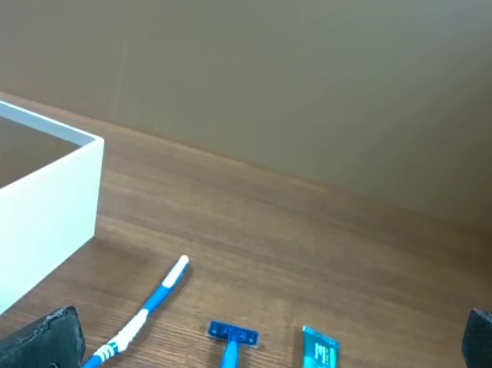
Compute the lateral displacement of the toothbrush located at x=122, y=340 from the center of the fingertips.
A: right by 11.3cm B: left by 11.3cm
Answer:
B
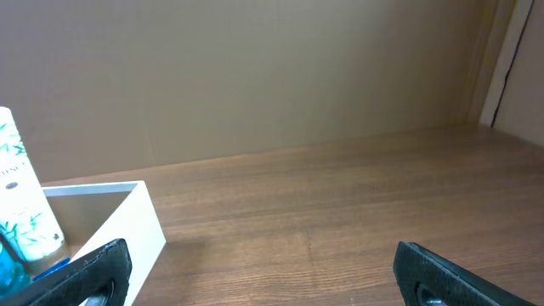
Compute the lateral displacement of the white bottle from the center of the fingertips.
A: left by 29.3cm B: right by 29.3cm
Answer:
A
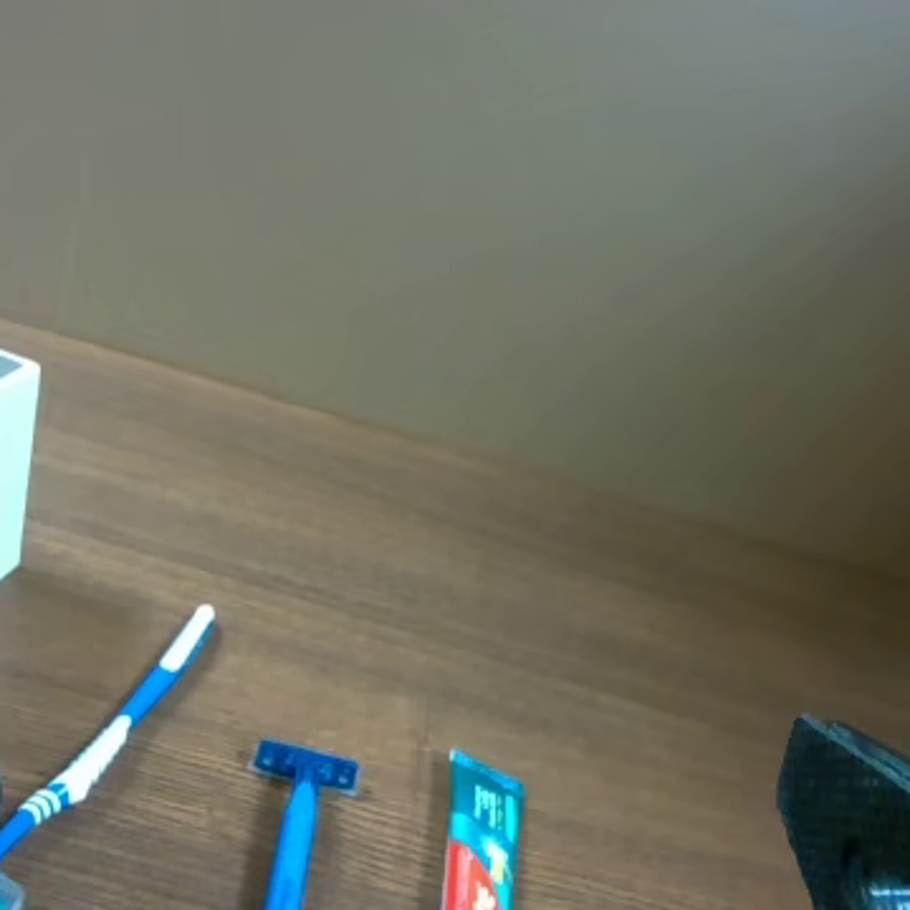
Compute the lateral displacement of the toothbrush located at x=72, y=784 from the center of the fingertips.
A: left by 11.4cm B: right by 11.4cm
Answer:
A
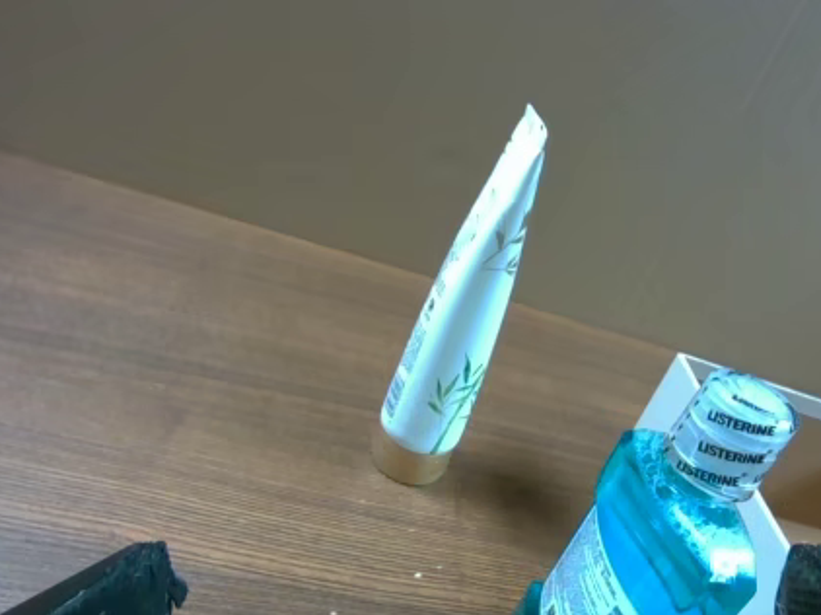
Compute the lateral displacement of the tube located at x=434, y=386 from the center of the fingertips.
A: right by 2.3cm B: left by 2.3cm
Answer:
B
